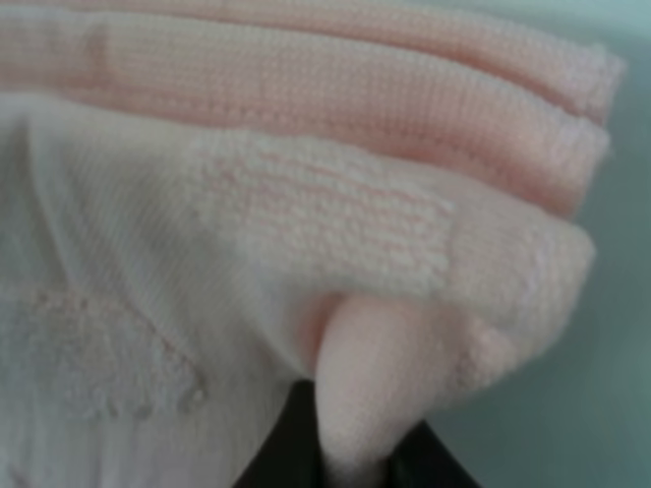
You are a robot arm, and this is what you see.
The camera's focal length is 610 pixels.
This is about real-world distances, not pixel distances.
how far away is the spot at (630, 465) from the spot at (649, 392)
Approx. 16 mm.
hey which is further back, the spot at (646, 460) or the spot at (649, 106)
The spot at (646, 460).
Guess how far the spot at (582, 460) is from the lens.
Approx. 115 mm.
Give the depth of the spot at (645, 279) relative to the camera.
Approx. 100 mm.
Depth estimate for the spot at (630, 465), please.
Approx. 114 mm.
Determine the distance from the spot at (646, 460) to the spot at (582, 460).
Approx. 11 mm.
